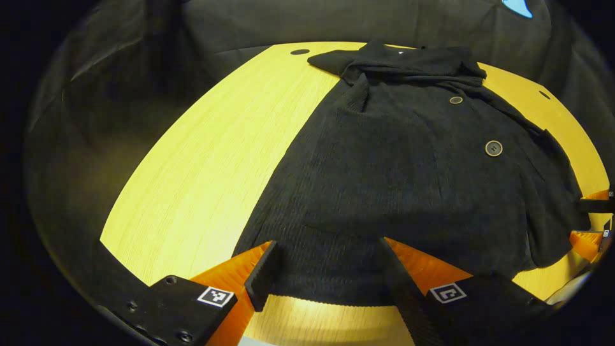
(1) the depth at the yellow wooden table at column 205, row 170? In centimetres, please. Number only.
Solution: 20.6
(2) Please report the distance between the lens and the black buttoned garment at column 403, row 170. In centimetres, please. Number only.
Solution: 16.5
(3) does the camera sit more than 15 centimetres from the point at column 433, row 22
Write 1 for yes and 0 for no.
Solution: 1
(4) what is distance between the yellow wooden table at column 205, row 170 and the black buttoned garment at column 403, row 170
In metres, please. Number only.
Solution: 0.204
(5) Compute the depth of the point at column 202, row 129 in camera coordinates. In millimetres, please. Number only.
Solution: 262
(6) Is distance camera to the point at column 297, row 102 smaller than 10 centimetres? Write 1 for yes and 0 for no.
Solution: 0
